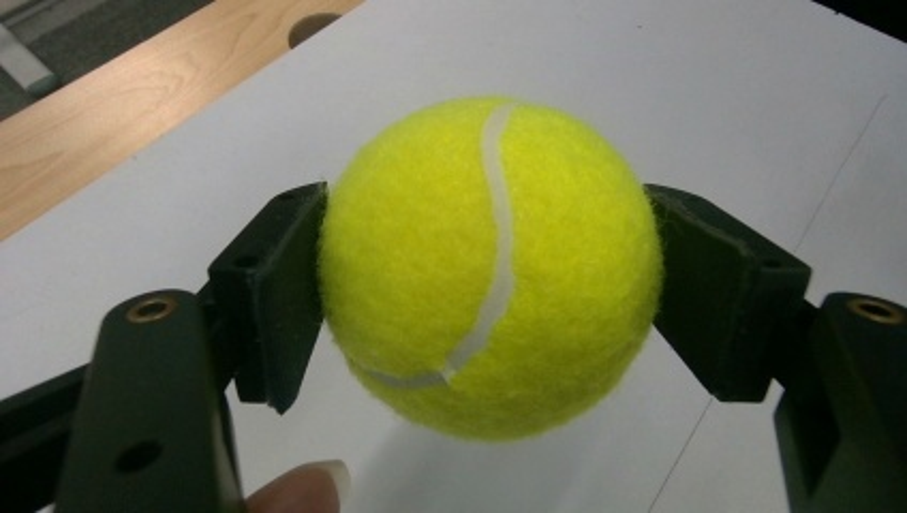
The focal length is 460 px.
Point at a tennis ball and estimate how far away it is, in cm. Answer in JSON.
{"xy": [488, 261], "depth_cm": 7.9}
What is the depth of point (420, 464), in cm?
18.4
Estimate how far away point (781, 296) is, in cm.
7.6
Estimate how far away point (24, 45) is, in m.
1.159
